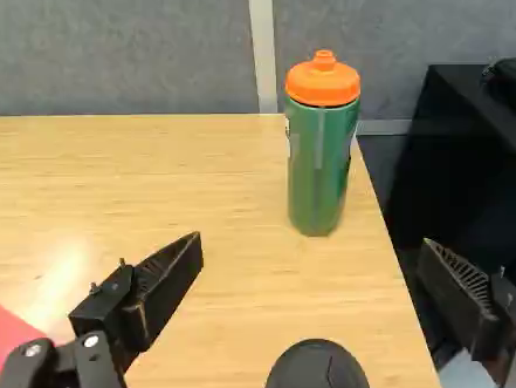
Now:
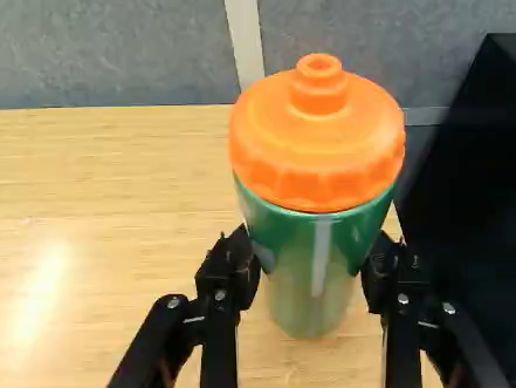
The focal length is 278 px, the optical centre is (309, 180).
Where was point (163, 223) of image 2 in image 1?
[209, 178]
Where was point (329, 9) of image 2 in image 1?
[322, 49]
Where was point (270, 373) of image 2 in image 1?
[284, 251]
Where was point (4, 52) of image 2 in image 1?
[94, 71]
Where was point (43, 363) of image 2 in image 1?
[136, 247]
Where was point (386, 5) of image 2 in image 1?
[360, 47]
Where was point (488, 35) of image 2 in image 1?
[430, 66]
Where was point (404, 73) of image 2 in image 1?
[376, 94]
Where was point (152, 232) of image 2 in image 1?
[202, 183]
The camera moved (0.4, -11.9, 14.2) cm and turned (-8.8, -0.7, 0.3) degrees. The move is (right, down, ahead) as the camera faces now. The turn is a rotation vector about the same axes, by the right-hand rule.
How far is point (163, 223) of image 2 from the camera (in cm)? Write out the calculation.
In image 1: (209, 178)
Lens distortion: small
Without the rotation = (209, 178) rotated by (8.8, 0.7, -0.3) degrees = (211, 136)
Disparity in y = 136 - 223 = -87 px
Pixels from centre = 136 - 180 = -44 px
Depth = (focal length * move down - pixels from centre * move ahead) / disparity = (278 * (-11.9) - (-44) * 14.2) / (-87) = (-3308.2 - (-624.8)) / (-87) = -2683.4 / (-87) = 30.8 cm
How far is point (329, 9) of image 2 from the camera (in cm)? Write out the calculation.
In image 1: (322, 49)
Lens distortion: small
Without the rotation = (322, 49) rotated by (8.8, 0.7, -0.3) degrees = (326, -8)
Disparity in y = -8 - 9 = -17 px
Pixels from centre = -8 - 180 = -188 px
Depth = (focal length * move down - pixels from centre * move ahead) / disparity = (278 * (-11.9) - (-188) * 14.2) / (-17) = (-3308.2 - (-2669.6)) / (-17) = -638.6 / (-17) = 37.6 cm
